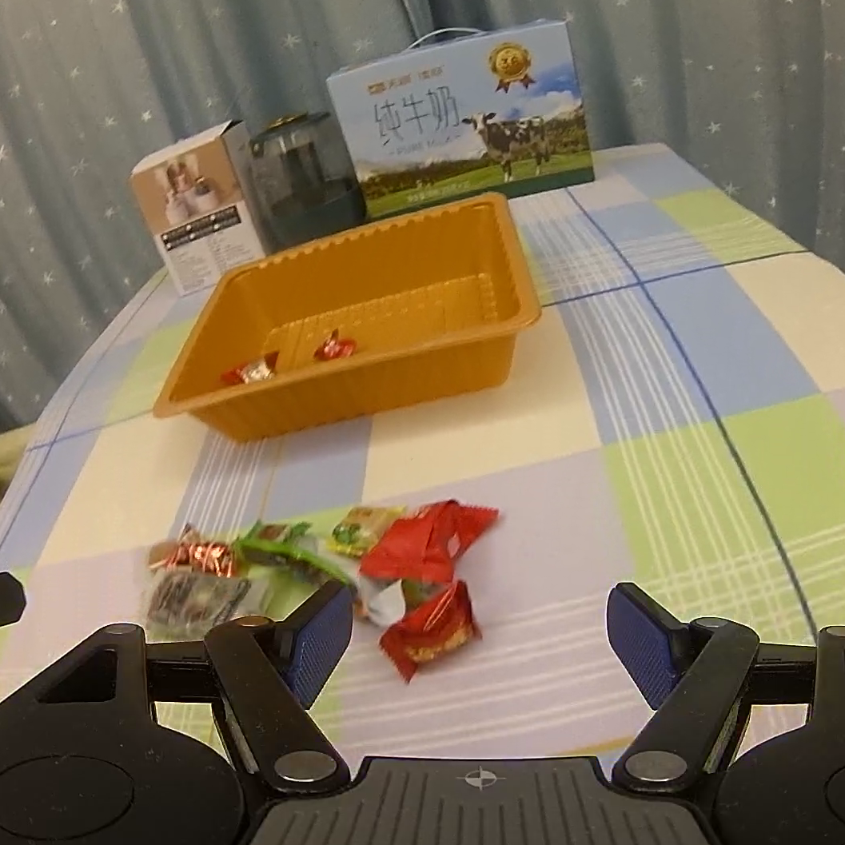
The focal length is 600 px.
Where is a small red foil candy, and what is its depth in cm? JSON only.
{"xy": [443, 624], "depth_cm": 25.3}
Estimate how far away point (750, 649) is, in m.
0.082
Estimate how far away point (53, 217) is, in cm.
79.3
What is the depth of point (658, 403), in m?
0.360
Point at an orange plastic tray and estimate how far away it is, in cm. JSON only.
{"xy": [434, 296], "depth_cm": 51.0}
